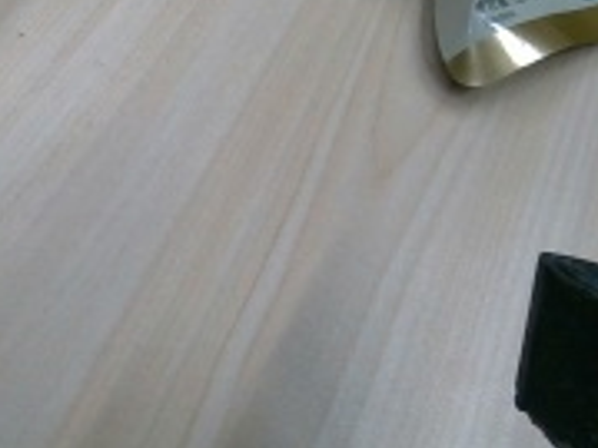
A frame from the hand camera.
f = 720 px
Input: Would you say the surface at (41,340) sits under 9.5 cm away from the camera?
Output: No.
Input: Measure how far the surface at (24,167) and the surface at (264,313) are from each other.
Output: Estimated: 6.2 cm.
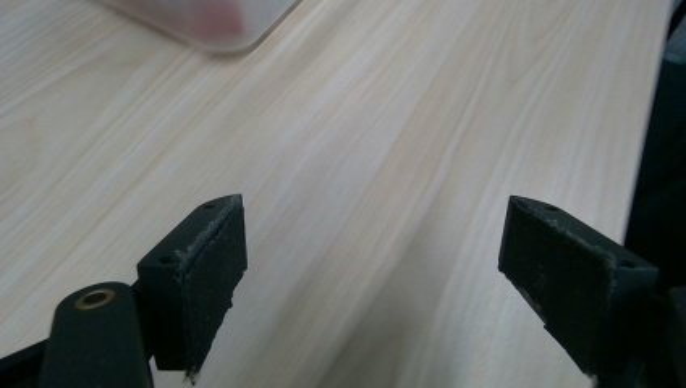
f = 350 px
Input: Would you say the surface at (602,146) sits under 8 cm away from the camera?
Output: No.
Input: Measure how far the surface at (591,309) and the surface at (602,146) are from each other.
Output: Estimated: 13.9 cm.
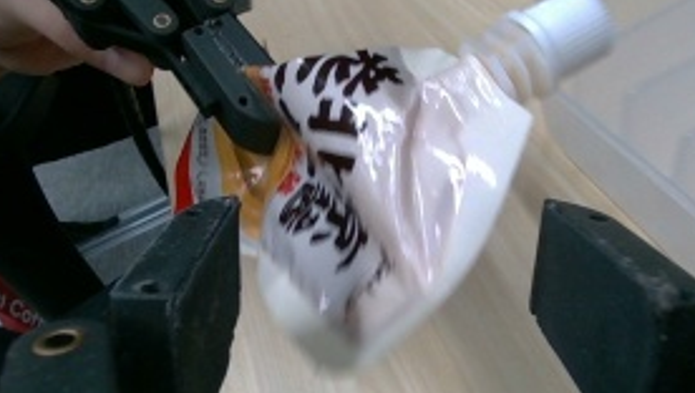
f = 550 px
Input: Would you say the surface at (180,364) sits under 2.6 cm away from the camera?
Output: No.
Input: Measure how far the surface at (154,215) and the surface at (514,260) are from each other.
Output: Estimated: 112.9 cm.
